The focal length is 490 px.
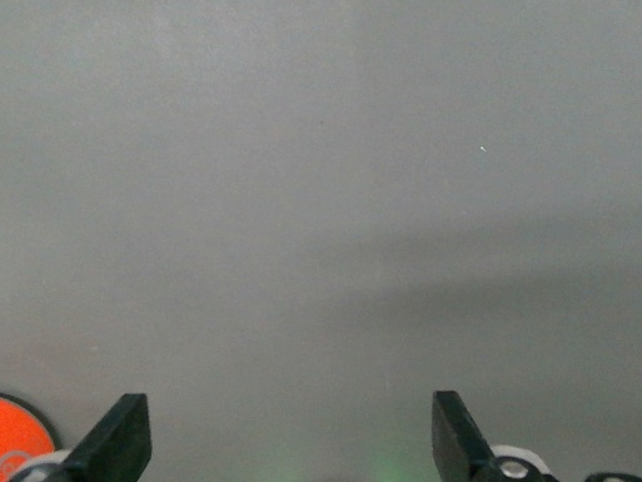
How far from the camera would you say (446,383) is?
0.653 meters

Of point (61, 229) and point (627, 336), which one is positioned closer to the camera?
point (61, 229)

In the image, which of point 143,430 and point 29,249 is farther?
point 29,249

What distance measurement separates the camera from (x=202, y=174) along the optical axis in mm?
576

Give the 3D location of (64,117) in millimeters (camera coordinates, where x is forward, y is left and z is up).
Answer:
(558, 297, 143)

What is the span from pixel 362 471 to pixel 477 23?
0.603 meters

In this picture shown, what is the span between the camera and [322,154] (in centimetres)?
57.0

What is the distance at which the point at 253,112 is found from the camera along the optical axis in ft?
1.827

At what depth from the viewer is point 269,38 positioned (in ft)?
1.757

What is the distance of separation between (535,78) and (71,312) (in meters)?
0.633

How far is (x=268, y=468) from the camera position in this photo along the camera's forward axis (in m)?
0.688

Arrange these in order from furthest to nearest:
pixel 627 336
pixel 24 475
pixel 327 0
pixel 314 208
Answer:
1. pixel 627 336
2. pixel 314 208
3. pixel 327 0
4. pixel 24 475

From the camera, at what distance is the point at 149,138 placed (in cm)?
56.5

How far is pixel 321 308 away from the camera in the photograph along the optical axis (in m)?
0.622

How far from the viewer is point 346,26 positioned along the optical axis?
1.748ft

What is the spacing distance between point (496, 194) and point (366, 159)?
0.538ft

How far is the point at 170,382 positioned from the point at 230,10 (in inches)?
18.50

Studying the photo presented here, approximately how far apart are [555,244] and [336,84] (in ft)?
1.095

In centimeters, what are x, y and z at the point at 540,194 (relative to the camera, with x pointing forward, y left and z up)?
(58.4, -26.5, 5.6)

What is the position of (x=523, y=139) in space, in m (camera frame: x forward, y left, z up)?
(0.566, -0.238, 0.119)

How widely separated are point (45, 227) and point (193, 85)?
254mm

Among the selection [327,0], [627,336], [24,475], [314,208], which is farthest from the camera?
[627,336]
